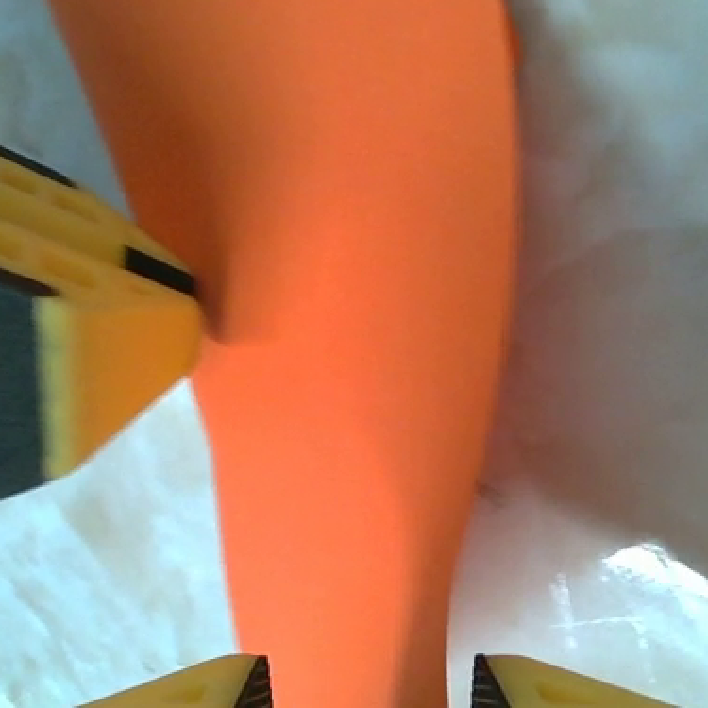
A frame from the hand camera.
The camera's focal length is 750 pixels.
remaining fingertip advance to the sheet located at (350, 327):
2.2 inches
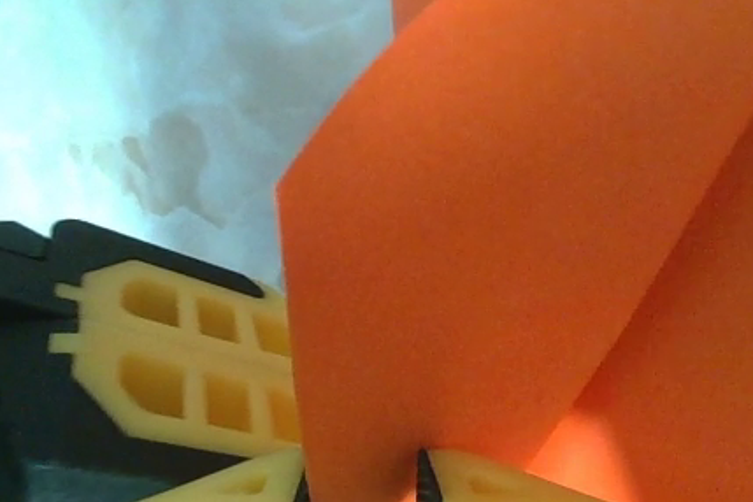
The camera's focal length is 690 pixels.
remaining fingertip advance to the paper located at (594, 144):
0.3 inches
